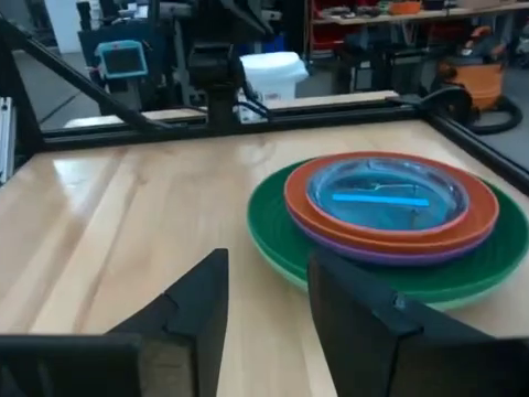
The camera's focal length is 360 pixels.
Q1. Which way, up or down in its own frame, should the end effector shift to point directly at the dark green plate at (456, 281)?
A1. down

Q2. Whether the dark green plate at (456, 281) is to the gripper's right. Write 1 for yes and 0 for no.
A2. 1

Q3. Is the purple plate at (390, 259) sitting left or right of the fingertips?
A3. right

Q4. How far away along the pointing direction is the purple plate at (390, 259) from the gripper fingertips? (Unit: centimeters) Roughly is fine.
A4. 15 centimeters

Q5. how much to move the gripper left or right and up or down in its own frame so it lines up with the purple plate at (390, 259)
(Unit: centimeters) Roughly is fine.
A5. right: 12 centimeters, down: 9 centimeters

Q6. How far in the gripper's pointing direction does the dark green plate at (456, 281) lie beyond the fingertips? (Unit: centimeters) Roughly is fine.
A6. 13 centimeters

